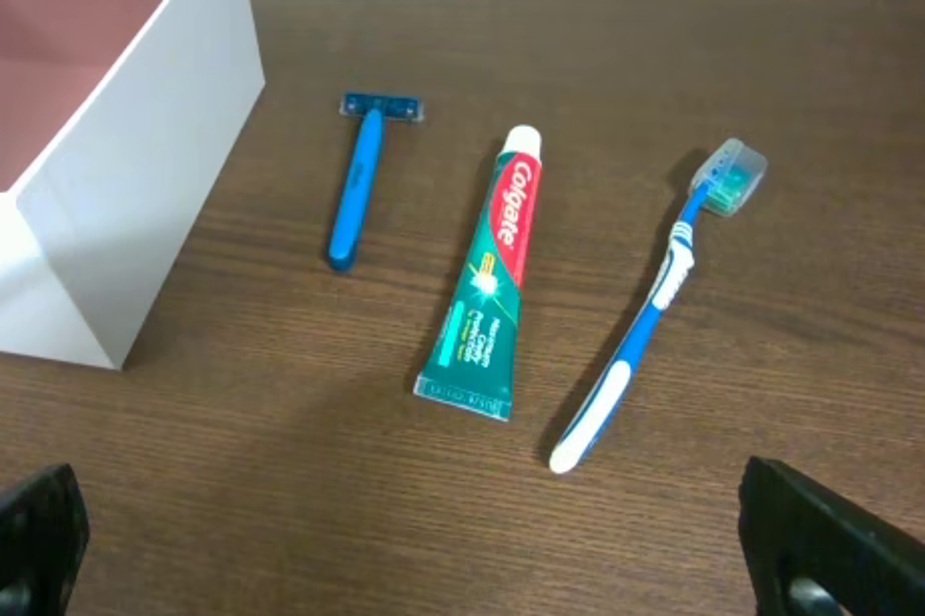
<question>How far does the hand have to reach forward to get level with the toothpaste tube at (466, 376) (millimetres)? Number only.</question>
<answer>125</answer>
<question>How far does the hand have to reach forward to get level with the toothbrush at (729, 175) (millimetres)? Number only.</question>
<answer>215</answer>
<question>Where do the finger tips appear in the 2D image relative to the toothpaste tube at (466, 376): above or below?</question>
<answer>below</answer>
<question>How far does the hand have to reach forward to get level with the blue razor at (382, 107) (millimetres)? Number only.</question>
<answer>270</answer>
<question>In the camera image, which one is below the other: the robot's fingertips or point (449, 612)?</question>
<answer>point (449, 612)</answer>
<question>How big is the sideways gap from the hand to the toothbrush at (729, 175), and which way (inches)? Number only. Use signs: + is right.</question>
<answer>+5.9</answer>
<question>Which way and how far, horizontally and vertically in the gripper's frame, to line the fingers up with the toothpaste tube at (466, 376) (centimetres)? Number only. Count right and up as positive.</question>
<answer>(+2.5, -6.3)</answer>
